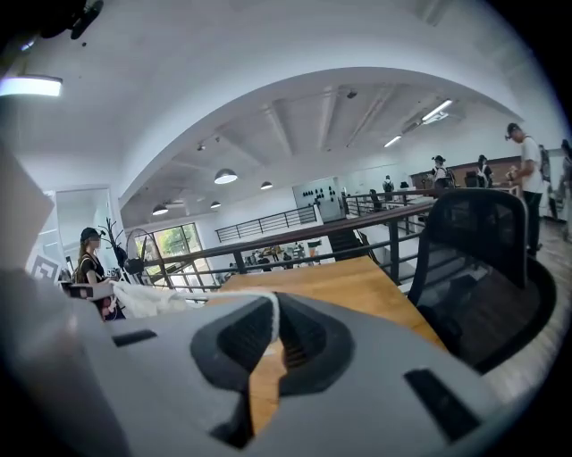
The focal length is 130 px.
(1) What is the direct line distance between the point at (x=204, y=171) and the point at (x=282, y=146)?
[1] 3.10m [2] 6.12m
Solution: 1
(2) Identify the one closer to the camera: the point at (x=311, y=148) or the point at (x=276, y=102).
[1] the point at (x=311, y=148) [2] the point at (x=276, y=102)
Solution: 2
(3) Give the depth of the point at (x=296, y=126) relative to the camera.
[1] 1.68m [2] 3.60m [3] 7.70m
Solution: 2
